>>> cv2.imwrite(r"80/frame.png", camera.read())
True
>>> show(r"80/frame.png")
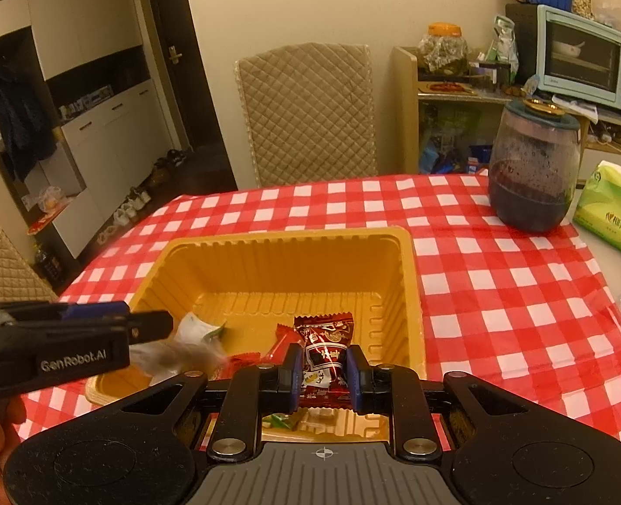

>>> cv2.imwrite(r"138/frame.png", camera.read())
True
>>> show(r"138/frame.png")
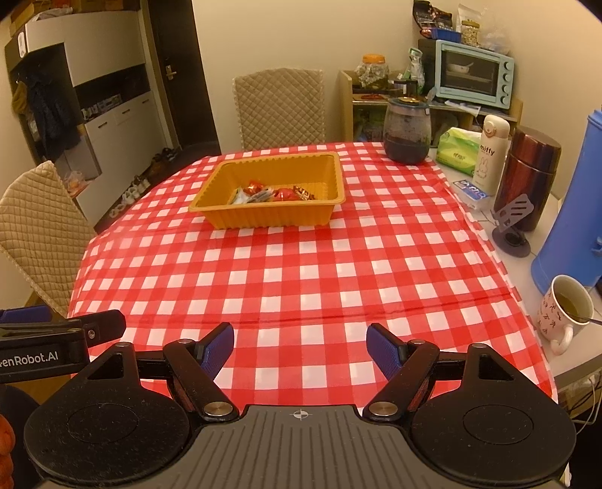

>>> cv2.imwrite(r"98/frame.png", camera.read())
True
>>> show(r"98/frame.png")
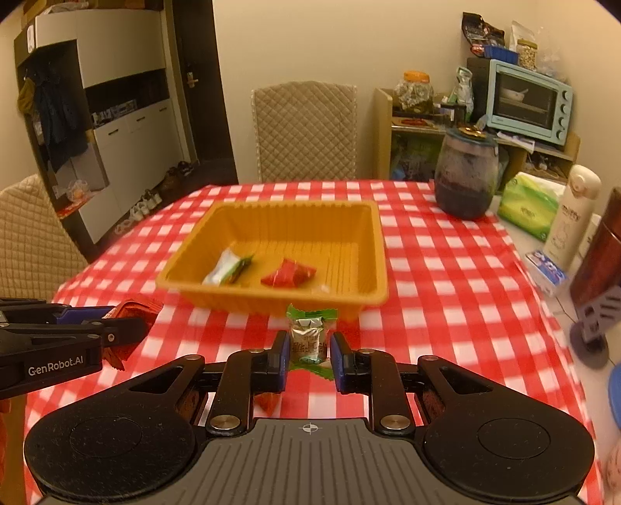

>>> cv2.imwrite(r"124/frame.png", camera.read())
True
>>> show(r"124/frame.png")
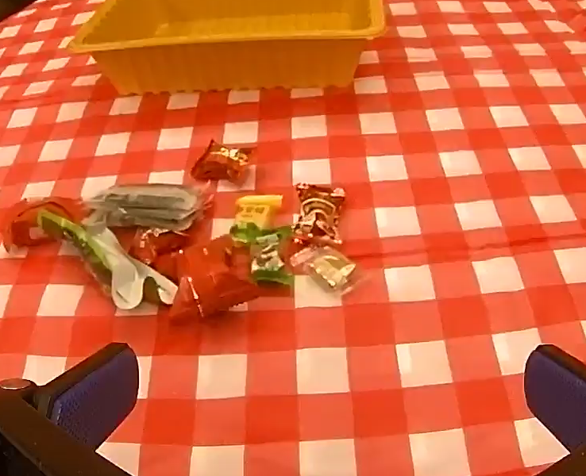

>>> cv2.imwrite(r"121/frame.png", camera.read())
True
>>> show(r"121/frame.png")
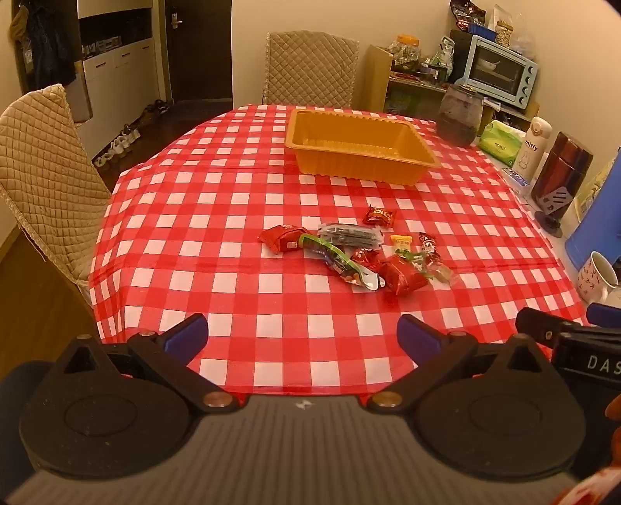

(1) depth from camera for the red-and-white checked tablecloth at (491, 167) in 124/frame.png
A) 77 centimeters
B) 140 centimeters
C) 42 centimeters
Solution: C
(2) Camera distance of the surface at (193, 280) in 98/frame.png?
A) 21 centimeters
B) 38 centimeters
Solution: B
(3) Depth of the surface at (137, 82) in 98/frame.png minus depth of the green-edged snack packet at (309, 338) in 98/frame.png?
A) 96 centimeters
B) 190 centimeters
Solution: B
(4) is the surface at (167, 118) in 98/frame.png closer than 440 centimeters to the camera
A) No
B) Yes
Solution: B
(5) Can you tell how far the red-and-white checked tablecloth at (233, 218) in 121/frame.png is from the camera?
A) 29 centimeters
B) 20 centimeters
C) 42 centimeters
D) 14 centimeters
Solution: C
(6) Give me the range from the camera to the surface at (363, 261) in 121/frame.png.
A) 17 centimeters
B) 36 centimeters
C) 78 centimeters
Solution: B
